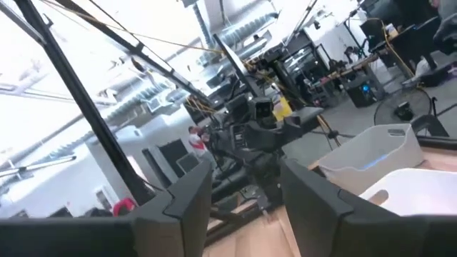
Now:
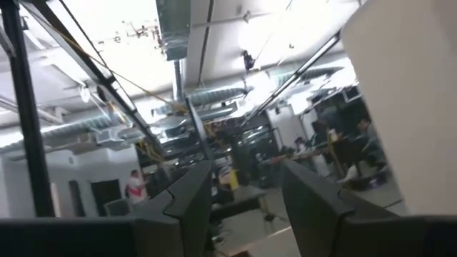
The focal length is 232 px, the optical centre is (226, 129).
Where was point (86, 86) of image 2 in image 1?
[122, 62]
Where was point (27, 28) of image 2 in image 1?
[52, 23]
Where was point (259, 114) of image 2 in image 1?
[297, 36]
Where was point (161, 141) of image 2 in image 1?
[206, 94]
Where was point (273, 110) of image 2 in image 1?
[311, 26]
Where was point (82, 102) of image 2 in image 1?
[125, 78]
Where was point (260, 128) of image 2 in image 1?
[301, 51]
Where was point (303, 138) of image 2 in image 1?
[353, 47]
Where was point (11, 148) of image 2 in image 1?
[89, 135]
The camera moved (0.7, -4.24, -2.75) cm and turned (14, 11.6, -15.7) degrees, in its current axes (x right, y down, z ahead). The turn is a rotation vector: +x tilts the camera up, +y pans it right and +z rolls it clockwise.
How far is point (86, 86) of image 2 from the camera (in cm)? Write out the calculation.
Match in image 1: (122, 62)
Lens distortion: small
With the camera's turn undone = (122, 62) rotated by (-14, -11.6, 15.7) degrees = (84, 83)
Disparity in y = 83 - 86 = -3 px, too small to triangulate
Estimated depth: about 333.5 cm
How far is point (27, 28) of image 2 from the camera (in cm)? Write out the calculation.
Match in image 1: (52, 23)
Lens distortion: small
With the camera's turn undone = (52, 23) rotated by (-14, -11.6, 15.7) degrees = (24, 23)
Disparity in y = 23 - 28 = -5 px, too small to triangulate
Estimated depth: about 220.0 cm
